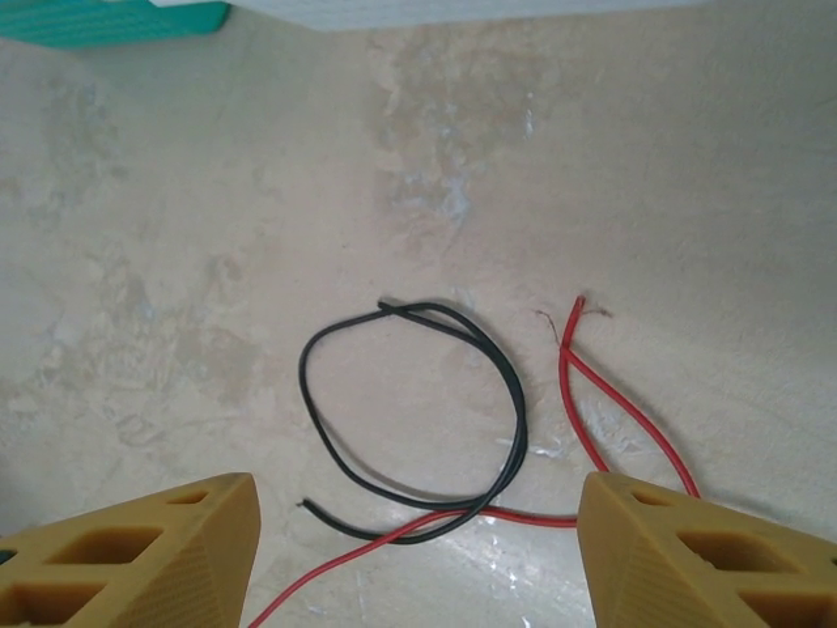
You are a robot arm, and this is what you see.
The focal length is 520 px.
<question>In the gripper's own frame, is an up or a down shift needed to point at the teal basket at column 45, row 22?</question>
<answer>up</answer>
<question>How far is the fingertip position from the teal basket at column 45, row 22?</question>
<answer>39.0 cm</answer>
